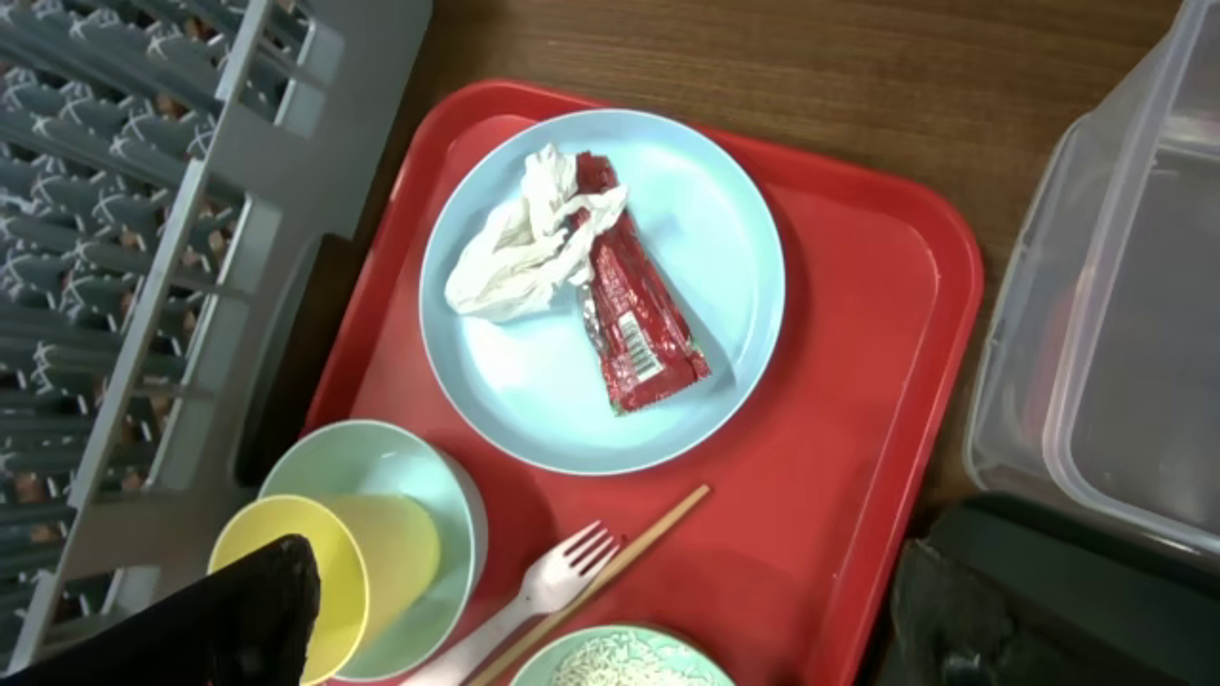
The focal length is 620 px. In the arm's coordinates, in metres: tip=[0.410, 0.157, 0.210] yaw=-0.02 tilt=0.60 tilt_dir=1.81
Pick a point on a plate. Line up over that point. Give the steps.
Plate: at (519, 372)
Where the gripper would land: (681, 476)
Gap right in the picture ≈ -0.084 m
Gap up in the picture ≈ 0.052 m
Picture right, in the arm's axes = (cos(yaw), sin(yaw)) = (cos(-0.02), sin(-0.02)) = (1.000, -0.020)
Picture up, in the arm's axes = (-sin(yaw), cos(yaw)) = (0.020, 1.000)
Move = gap right * picture right + gap up * picture up = -0.084 * (1.000, -0.020) + 0.052 * (0.020, 1.000) = (-0.083, 0.054) m
Goal = tip + move = (0.410, 0.157) + (-0.083, 0.054) = (0.327, 0.211) m
Distance to move = sqrt((-0.083)^2 + 0.054^2) = 0.099 m
Lined up before the move (within 0.02 m)? 0.099 >= 0.02, so no
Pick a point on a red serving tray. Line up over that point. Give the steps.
Red serving tray: at (759, 580)
Where the gripper would land: (681, 476)
Gap right in the picture ≈ 0.036 m
Gap up in the picture ≈ -0.047 m
Picture right, in the arm's axes = (cos(yaw), sin(yaw)) = (cos(-0.02), sin(-0.02)) = (1.000, -0.020)
Picture up, in the arm's axes = (-sin(yaw), cos(yaw)) = (0.020, 1.000)
Move = gap right * picture right + gap up * picture up = 0.036 * (1.000, -0.020) + (-0.047) * (0.020, 1.000) = (0.035, -0.048) m
Goal = tip + move = (0.410, 0.157) + (0.035, -0.048) = (0.445, 0.109) m
Distance to move = sqrt(0.035^2 + (-0.048)^2) = 0.059 m
Lined up before the move (within 0.02 m)? 0.059 >= 0.02, so no
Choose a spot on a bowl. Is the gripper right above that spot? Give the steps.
Bowl: at (650, 646)
Where the gripper would land: (681, 476)
Gap right in the picture ≈ -0.014 m
Gap up in the picture ≈ -0.076 m
Picture right, in the arm's axes = (cos(yaw), sin(yaw)) = (cos(-0.02), sin(-0.02)) = (1.000, -0.020)
Picture up, in the arm's axes = (-sin(yaw), cos(yaw)) = (0.020, 1.000)
Move = gap right * picture right + gap up * picture up = -0.014 * (1.000, -0.020) + (-0.076) * (0.020, 1.000) = (-0.016, -0.076) m
Goal = tip + move = (0.410, 0.157) + (-0.016, -0.076) = (0.394, 0.081) m
Distance to move = sqrt((-0.016)^2 + (-0.076)^2) = 0.078 m
Lined up (within 0.02 m)? 0.078 >= 0.02, so no
